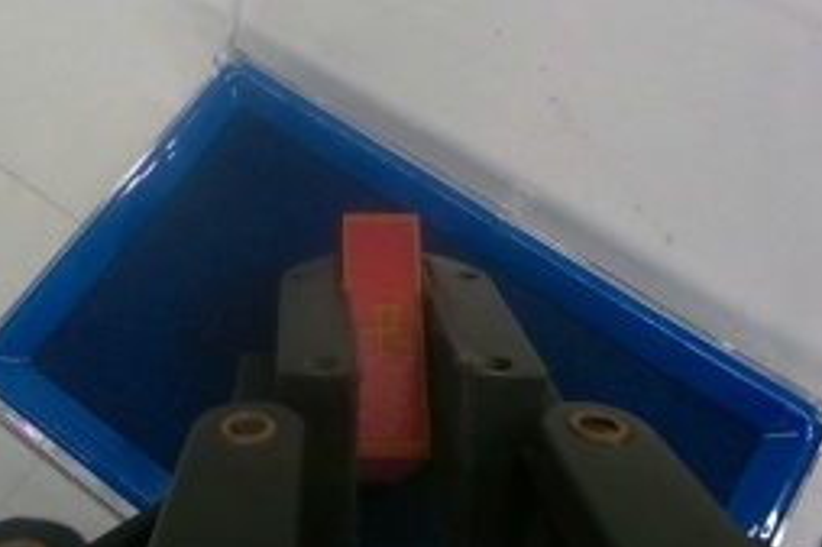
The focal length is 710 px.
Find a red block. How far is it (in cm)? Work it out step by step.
Pixel: (380, 237)
Endpoints: (379, 213), (392, 482)
Size in pixels = √((392 - 379)² + (482 - 213)²) = 269 px
Real size ≈ 3.7 cm
Depth = focal length × real size / size in pixels = 710 × 3.7 / 269 = 9.8 cm
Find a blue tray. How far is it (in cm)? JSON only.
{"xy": [108, 354], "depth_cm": 13.0}
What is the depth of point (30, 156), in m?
0.16
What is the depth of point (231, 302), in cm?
13.4
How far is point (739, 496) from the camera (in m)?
0.12
